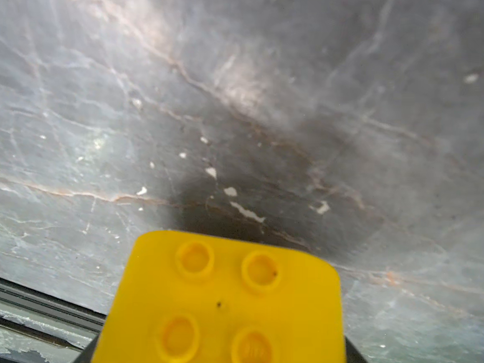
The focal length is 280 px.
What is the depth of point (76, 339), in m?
0.265
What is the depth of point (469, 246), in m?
0.084
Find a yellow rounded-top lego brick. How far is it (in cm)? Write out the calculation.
Pixel: (223, 323)
Edges: (116, 294), (344, 346)
Span in the image = √((344 - 116)² + (346 - 294)²) = 234 px
Real span ≈ 5.8 cm
Depth = focal length · real span / span in the image = 280 · 5.8 / 234 = 6.9 cm
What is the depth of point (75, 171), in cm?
9.2
